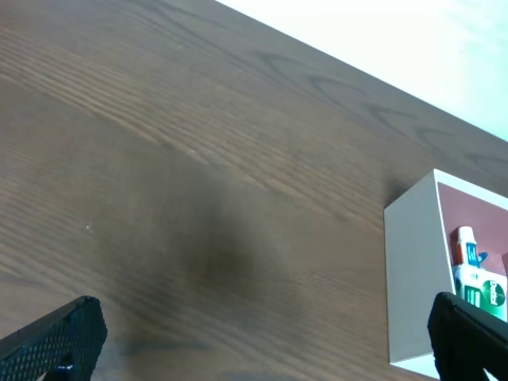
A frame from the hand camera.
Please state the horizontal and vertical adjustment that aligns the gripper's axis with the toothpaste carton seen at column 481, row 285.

right 10 in, down 7 in

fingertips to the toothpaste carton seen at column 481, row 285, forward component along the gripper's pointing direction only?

about 9 in

